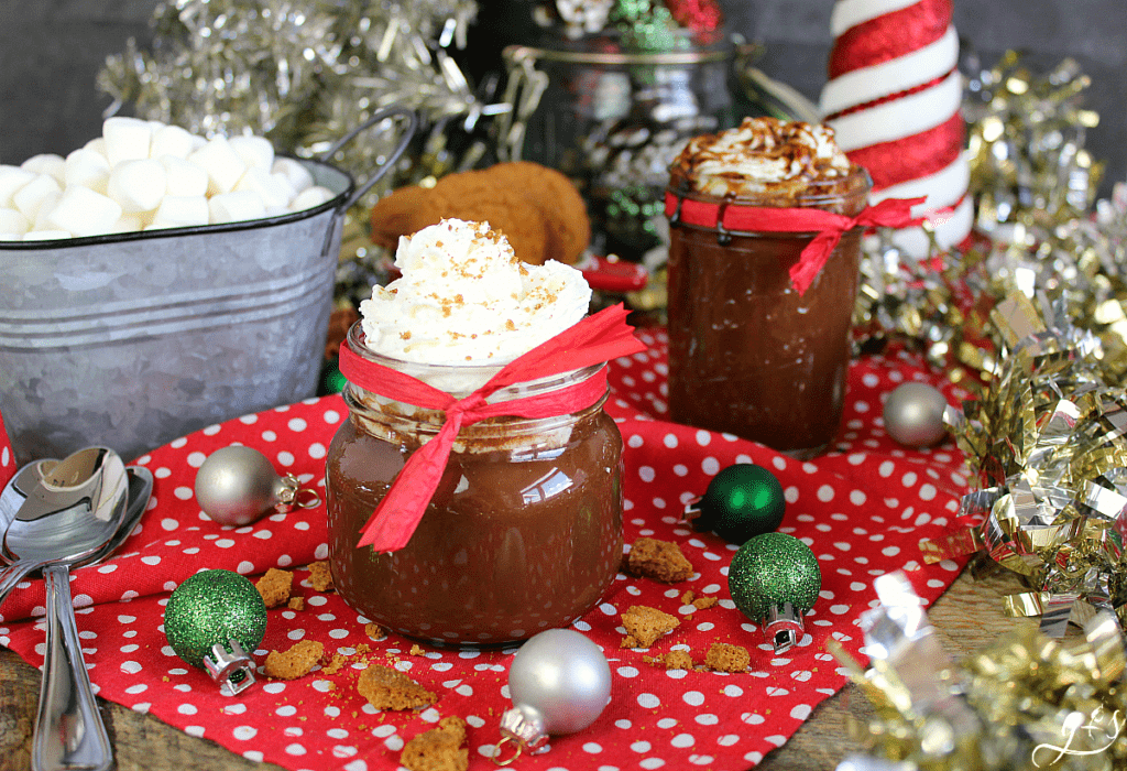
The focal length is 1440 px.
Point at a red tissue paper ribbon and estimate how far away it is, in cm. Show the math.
Pixel: (474, 410)
Opposite edges: (358, 544), (625, 315)
Span in the image = √((625 - 358)² + (544 - 315)²) = 352 px
Real span ≈ 9.0 cm
Distance from the camera = focal length · real span / span in the image = 1440 · 9.0 / 352 = 36.8 cm
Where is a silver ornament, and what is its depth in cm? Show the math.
Pixel: (554, 688)
Opposite edges: (499, 763), (590, 640)
Span in the image = √((590 - 499)² + (763 - 640)²) = 153 px
Real span ≈ 3.7 cm
Distance from the camera = focal length · real span / span in the image = 1440 · 3.7 / 153 = 34.8 cm
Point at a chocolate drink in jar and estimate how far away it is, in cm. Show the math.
Pixel: (495, 464)
Opposite edges: (474, 224), (474, 642)
Span in the image = 642 - 224 = 418 px
Real span ≈ 11.0 cm
Distance from the camera = focal length · real span / span in the image = 1440 · 11.0 / 418 = 37.9 cm
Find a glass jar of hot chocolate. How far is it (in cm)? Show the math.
Pixel: (752, 288)
Opposite edges: (762, 118), (762, 443)
Span in the image = 443 - 118 = 325 px
Real span ≈ 11.3 cm
Distance from the camera = focal length · real span / span in the image = 1440 · 11.3 / 325 = 50.1 cm
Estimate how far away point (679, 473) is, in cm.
48.3
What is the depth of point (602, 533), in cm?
39.2
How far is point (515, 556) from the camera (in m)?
0.375
